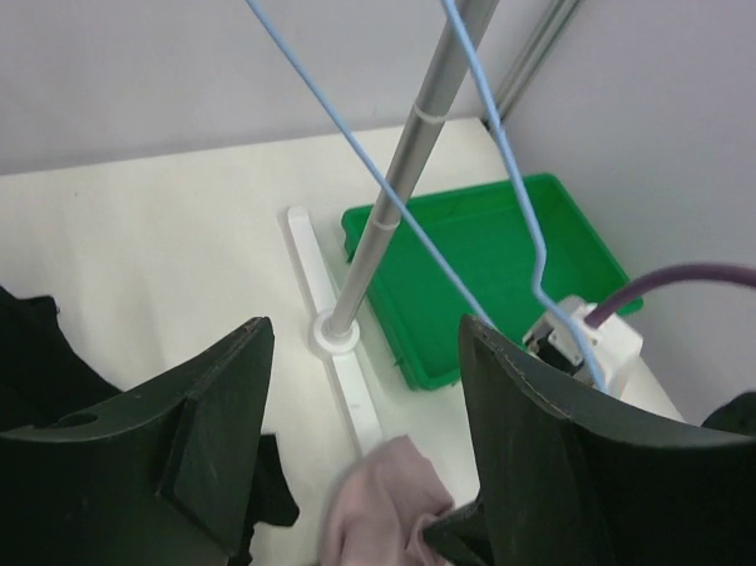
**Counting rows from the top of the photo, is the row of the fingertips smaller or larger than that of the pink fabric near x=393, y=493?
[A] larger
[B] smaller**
[B]

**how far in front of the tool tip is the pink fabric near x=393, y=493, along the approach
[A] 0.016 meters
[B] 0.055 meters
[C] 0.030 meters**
[B]

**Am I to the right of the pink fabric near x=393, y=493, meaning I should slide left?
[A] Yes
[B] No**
[B]

